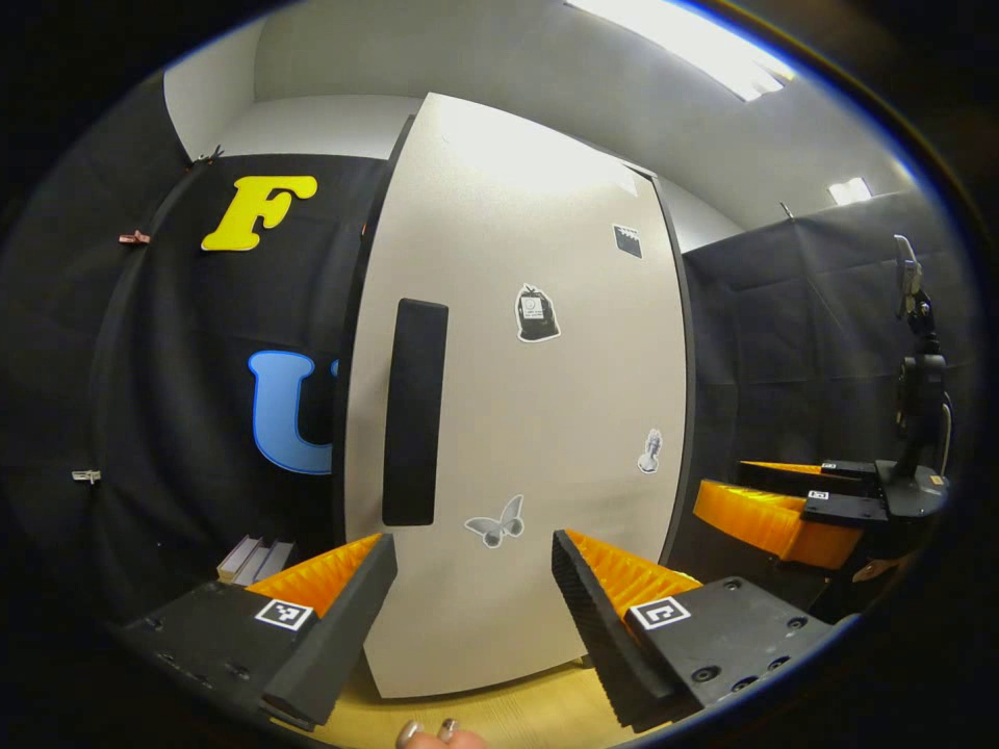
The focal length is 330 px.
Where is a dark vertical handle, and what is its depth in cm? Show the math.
Location: (420, 315)
Opposite edges: (386, 411), (439, 415)
Span in the image = √((439 - 386)² + (415 - 411)²) = 53 px
True span ≈ 4.4 cm
Distance = focal length · true span / span in the image = 330 · 4.4 / 53 = 27.4 cm
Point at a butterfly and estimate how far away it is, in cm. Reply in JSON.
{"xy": [509, 523], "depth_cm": 27.7}
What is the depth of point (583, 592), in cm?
9.3
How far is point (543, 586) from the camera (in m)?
0.277
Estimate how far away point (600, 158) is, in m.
0.369
